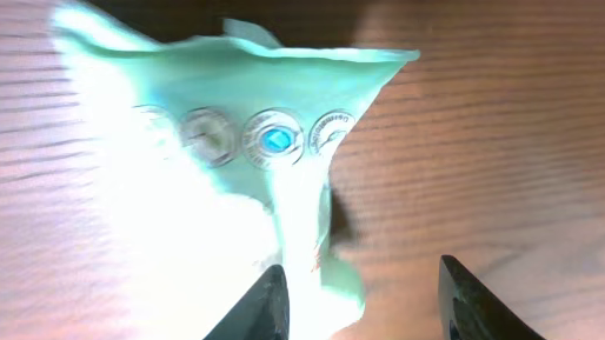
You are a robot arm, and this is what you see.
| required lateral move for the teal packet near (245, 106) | left |
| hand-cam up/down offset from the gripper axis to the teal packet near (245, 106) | up by 0.041 m |
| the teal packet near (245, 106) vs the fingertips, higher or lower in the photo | higher |
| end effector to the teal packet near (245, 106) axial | 0.024 m |
